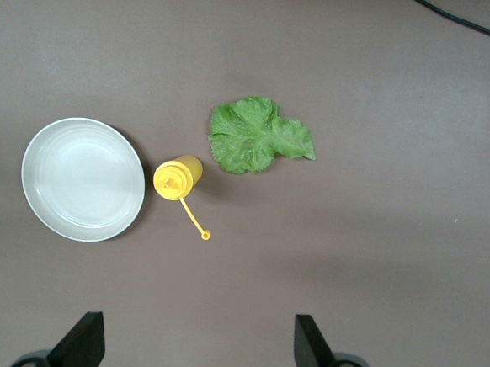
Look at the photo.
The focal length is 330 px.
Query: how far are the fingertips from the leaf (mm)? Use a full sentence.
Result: The leaf lies roughly 376 millimetres from the fingertips.
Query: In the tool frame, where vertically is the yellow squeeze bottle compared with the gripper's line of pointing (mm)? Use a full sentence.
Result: Looking through the wrist camera, the vertical separation between the gripper's forward line and the yellow squeeze bottle is 66 millimetres up.
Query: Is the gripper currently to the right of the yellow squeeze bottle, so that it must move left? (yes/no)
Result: yes
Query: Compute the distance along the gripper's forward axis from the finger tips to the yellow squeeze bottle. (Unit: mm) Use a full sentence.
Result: In the pointing direction, the distance still to close between the jaws and the yellow squeeze bottle is 223 millimetres.
